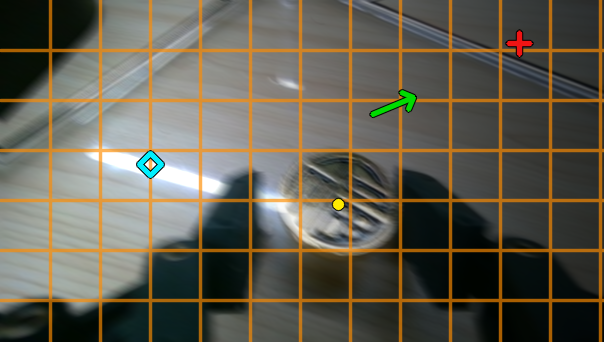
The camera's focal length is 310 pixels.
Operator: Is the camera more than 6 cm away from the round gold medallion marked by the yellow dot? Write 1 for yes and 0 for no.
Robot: 1
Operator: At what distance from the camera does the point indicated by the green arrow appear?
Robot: Around 14.7 cm
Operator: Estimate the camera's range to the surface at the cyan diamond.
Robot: Around 13.0 cm
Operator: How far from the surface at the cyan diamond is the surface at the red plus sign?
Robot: Around 19.7 cm
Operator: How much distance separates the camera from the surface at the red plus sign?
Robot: Around 16.6 cm
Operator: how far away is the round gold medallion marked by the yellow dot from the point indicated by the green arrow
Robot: Around 9.0 cm
